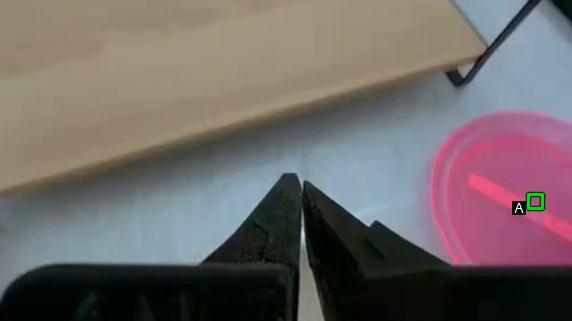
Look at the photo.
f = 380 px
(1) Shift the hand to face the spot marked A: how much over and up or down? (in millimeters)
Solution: right by 191 millimeters, then down by 91 millimeters
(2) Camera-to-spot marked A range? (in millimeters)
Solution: about 271 millimeters
